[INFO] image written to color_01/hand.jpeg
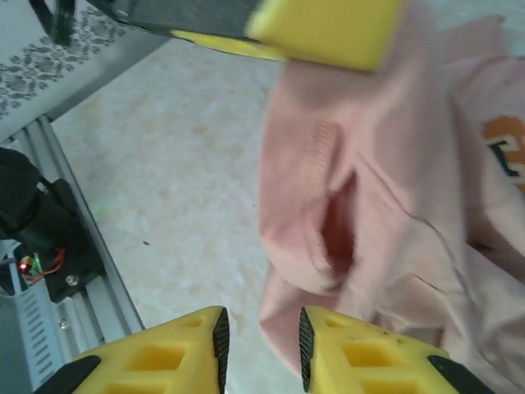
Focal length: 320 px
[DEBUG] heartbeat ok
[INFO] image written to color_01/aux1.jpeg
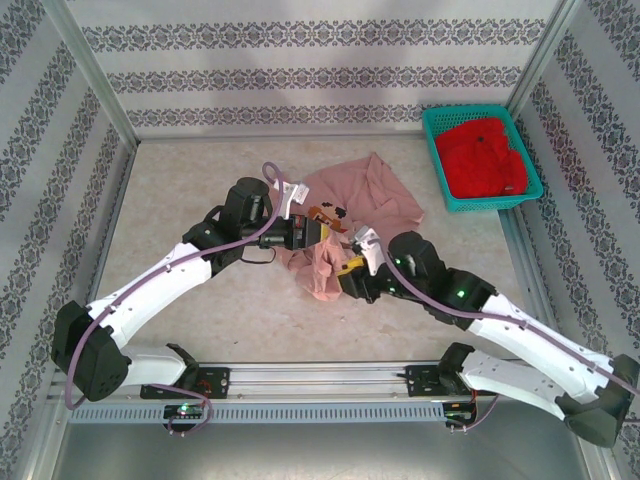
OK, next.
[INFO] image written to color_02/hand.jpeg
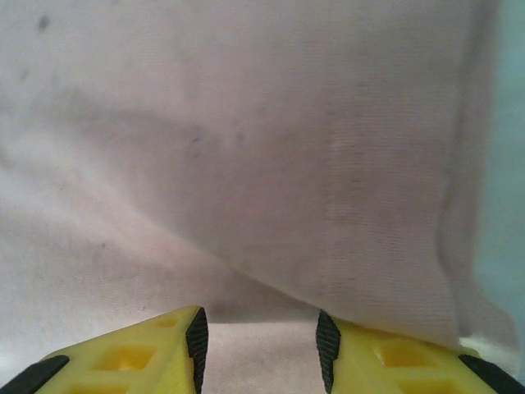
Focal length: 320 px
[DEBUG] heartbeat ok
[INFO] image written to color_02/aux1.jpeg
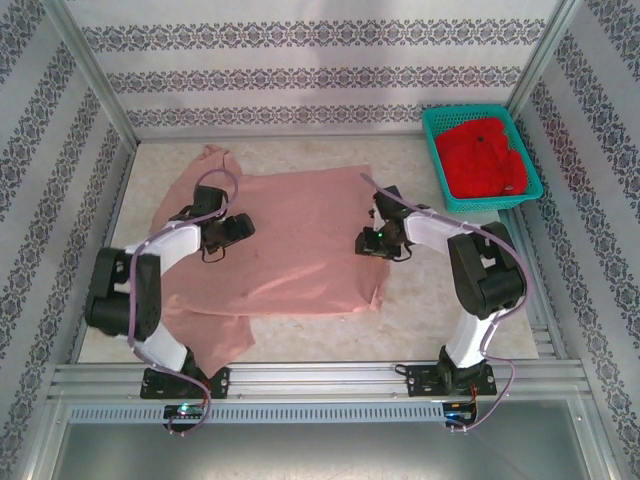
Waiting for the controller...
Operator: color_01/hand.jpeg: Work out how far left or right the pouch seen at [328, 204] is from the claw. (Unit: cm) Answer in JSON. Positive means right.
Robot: {"right_cm": 3}
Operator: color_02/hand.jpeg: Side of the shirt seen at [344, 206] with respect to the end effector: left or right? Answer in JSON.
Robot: {"result": "right"}
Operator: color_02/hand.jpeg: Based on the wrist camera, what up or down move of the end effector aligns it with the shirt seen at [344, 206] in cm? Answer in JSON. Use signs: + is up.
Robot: {"up_cm": 4}
